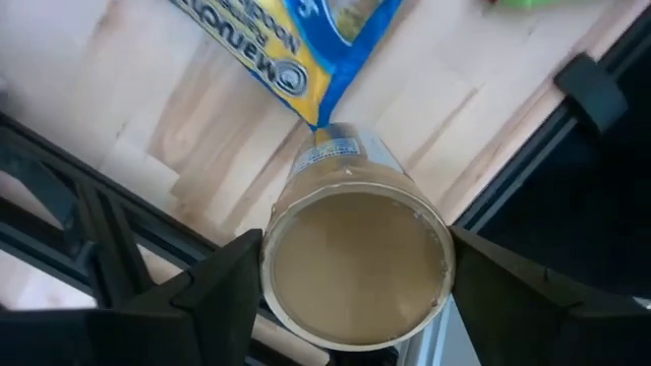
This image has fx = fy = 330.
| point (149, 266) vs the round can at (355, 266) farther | point (149, 266) |
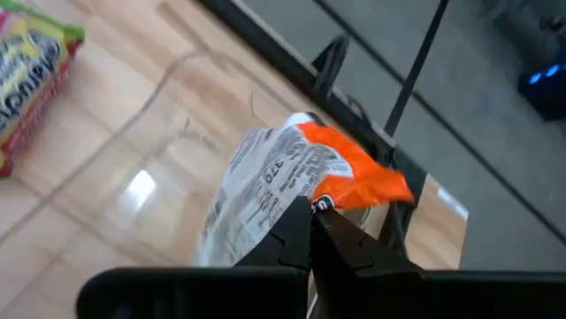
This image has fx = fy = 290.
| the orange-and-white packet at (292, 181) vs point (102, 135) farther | point (102, 135) |
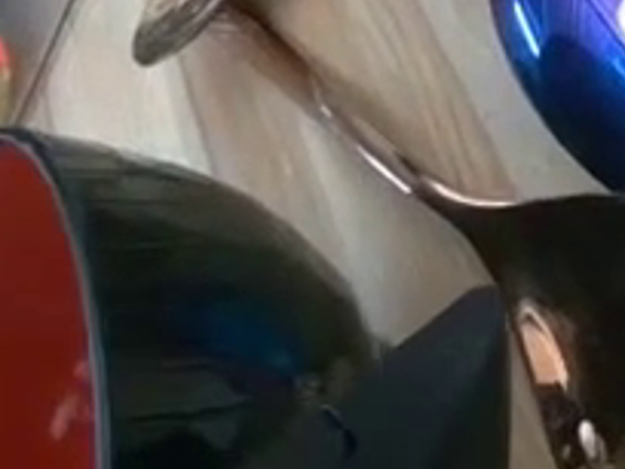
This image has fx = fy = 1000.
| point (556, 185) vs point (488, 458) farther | point (556, 185) |
